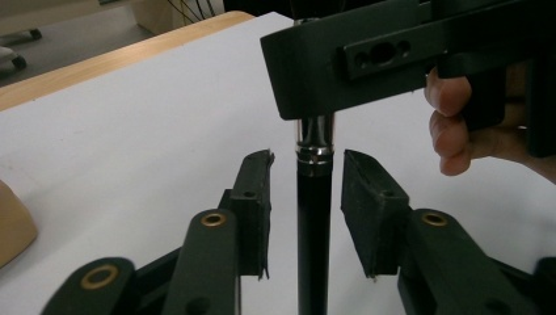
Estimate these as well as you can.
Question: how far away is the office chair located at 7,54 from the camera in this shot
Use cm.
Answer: 136.7 centimeters

